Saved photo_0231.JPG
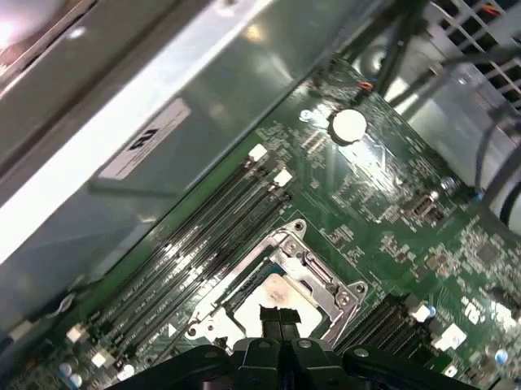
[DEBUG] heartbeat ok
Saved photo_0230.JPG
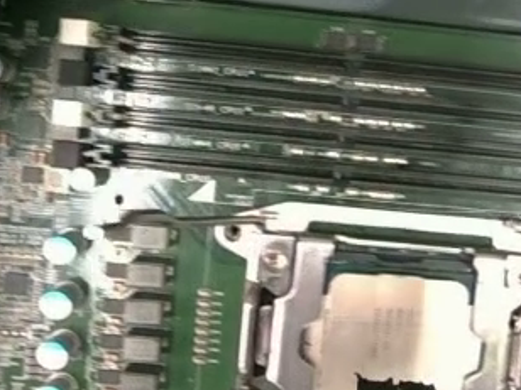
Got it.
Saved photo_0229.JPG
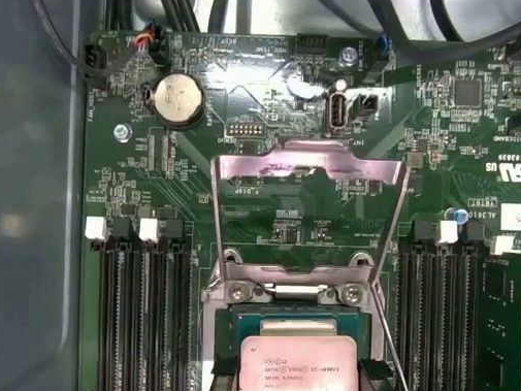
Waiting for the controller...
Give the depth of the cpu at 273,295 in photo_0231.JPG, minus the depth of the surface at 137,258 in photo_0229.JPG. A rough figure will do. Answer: 0.03 meters
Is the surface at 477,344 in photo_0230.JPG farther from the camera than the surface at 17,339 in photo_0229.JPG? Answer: Yes
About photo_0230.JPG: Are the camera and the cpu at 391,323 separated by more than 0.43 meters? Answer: No
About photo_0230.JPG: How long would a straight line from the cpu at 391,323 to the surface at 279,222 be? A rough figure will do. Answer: 0.04 meters
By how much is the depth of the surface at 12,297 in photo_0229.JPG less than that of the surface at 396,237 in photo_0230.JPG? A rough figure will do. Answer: 0.06 meters
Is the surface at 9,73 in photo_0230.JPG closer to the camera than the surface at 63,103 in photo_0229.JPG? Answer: No
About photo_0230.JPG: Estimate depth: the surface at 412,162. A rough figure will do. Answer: 0.19 meters
